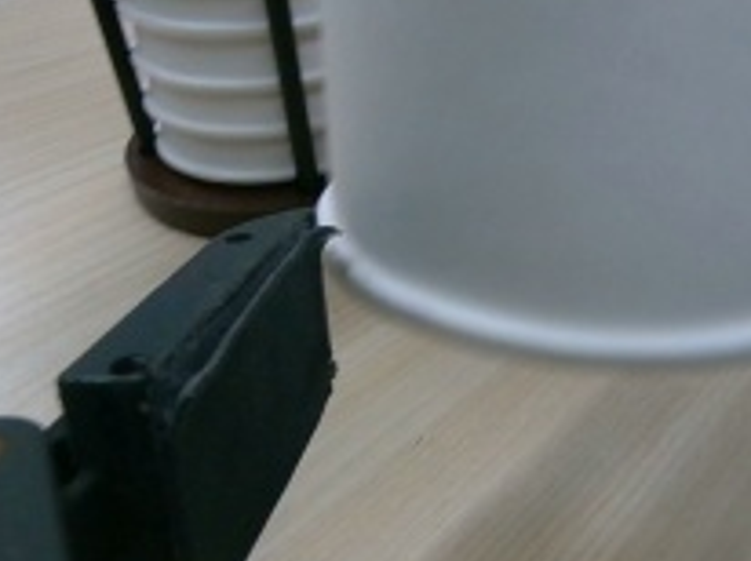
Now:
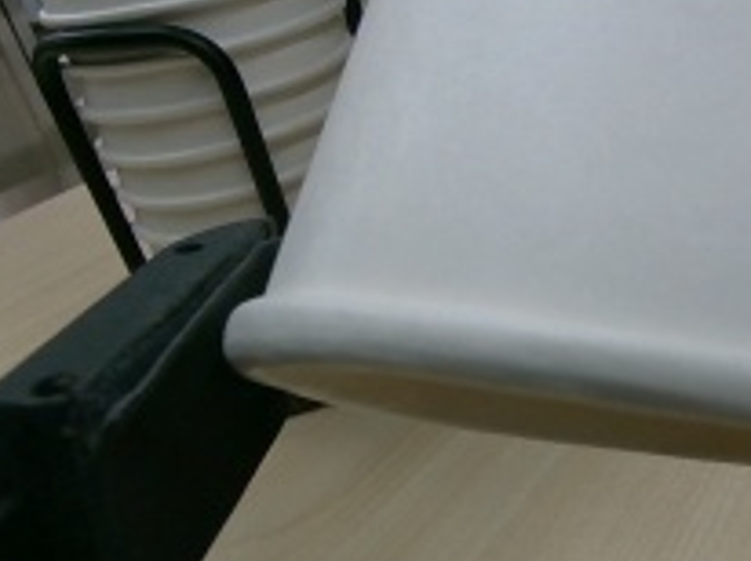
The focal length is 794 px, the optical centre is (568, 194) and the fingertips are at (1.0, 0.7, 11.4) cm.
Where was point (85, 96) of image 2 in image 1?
out of view
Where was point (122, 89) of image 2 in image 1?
out of view
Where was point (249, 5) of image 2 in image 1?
out of view
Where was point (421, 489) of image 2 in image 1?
[384, 341]
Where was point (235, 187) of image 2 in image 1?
out of view
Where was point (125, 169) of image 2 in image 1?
out of view
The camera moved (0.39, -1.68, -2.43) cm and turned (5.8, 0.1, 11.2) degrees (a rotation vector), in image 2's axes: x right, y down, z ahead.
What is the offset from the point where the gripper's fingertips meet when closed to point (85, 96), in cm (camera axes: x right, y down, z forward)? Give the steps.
Same point in image 1: out of view, so can't triangulate
Depth by eye: about 23.3 cm
Right of the camera = (x - centre x) * depth / focal length = (85 - 568) * 23.3 / 794 = -14.2 cm
Down from the camera = (y - centre y) * depth / focal length = (96 - 194) * 23.3 / 794 = -2.9 cm
Offset = (right, down, depth) - fingertips = (-14.2, -2.9, 23.3) - (1.0, 0.7, 11.4) = (-15.2, -3.6, 11.9) cm
Between the fingers? no
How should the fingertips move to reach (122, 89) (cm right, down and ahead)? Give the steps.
Same point in image 1: out of view, so can't triangulate
Depth by eye: about 22.4 cm
Right of the camera = (x - centre x) * depth / focal length = (122 - 568) * 22.4 / 794 = -12.6 cm
Down from the camera = (y - centre y) * depth / focal length = (89 - 194) * 22.4 / 794 = -3.0 cm
Offset = (right, down, depth) - fingertips = (-12.6, -3.0, 22.4) - (1.0, 0.7, 11.4) = (-13.6, -3.7, 11.0) cm
Between the fingers? no
